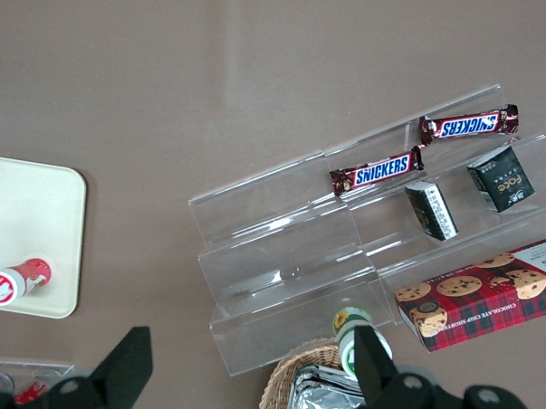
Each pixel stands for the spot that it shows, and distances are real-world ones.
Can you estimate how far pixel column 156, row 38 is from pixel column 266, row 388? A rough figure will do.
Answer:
approximately 57 cm
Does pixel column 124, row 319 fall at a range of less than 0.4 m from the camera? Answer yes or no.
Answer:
no
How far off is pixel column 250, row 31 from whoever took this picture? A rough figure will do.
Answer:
approximately 56 cm
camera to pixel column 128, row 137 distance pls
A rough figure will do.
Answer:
approximately 58 cm
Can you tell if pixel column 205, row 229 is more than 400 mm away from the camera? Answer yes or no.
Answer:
yes
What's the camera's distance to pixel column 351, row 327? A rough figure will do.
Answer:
approximately 37 cm
